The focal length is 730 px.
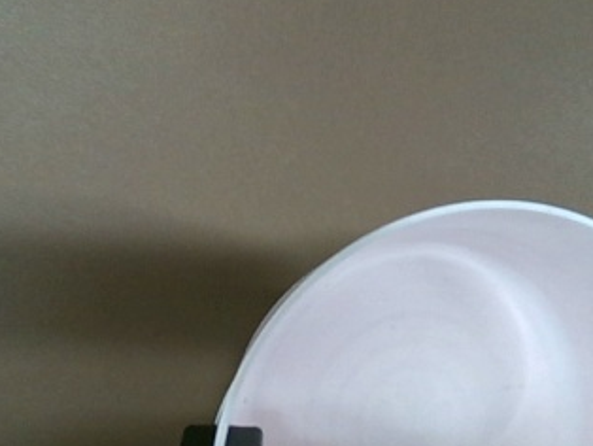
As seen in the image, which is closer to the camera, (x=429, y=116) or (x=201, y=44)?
(x=201, y=44)

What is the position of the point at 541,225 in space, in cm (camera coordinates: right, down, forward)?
(5.0, 0.0, 15.2)

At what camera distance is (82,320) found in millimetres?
224

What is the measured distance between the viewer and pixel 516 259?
0.574 ft

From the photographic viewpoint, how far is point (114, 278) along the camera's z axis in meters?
0.225

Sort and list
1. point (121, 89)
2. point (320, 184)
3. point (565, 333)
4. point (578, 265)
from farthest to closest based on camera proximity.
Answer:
point (320, 184) > point (121, 89) > point (565, 333) > point (578, 265)

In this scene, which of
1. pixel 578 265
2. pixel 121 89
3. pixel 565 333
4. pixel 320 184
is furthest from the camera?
pixel 320 184

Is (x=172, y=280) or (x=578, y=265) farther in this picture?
(x=172, y=280)

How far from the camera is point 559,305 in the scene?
0.180 metres

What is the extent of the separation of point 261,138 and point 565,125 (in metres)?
0.110

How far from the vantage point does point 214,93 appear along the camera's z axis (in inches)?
8.89

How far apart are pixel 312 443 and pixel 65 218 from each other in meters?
0.098

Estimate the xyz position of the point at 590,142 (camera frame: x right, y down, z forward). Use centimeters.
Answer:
(10.5, -2.9, 26.4)

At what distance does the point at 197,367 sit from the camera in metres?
0.235

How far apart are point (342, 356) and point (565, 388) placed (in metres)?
0.058

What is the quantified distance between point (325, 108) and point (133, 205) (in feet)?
0.225

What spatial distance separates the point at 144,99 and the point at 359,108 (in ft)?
0.228

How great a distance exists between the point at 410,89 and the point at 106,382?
0.136 meters

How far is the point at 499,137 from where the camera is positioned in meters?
0.254

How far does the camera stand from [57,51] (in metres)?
0.212

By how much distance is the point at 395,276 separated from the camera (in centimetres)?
19.0

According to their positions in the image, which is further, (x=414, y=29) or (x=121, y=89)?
(x=414, y=29)

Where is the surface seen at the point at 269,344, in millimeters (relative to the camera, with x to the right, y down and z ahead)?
(-7, 30, 184)
